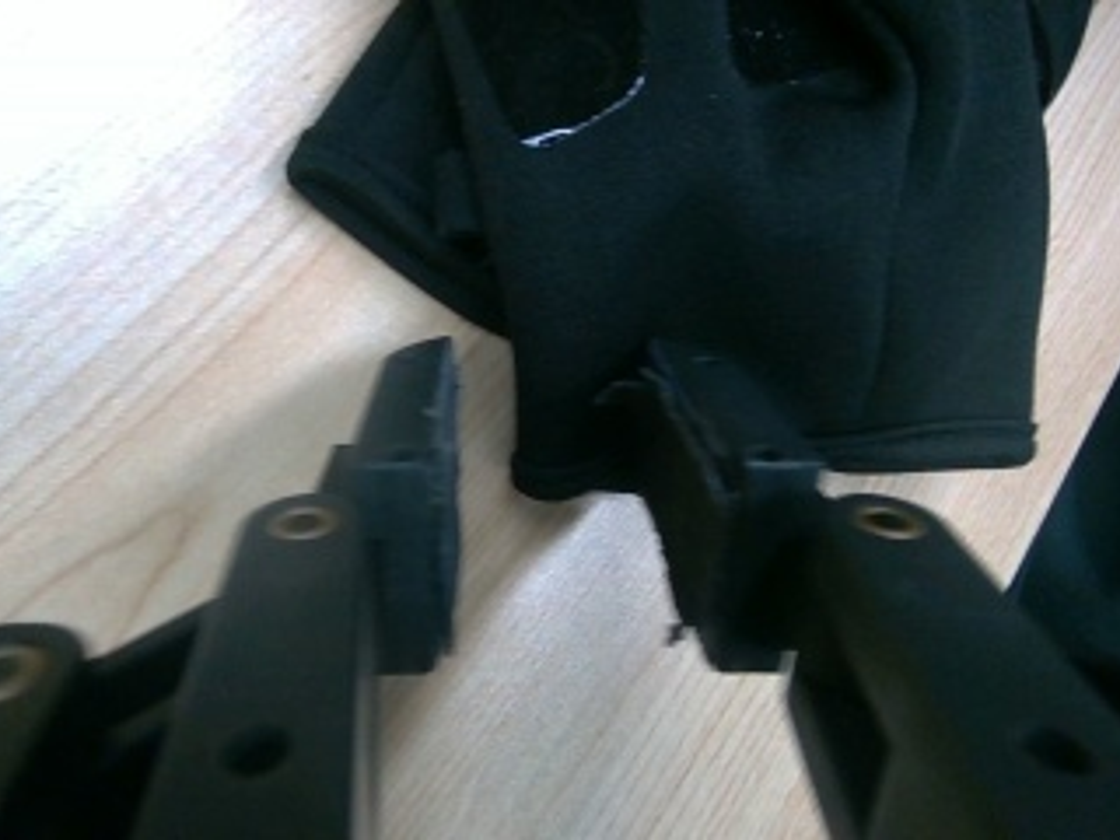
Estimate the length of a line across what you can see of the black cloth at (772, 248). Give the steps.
Physical size ≈ 10.6 cm
Opposite edges: (369, 248), (1044, 248)
Apparent size = 1044 - 369 = 675 px
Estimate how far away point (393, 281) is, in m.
0.110
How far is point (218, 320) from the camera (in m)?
0.101
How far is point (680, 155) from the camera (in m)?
0.104
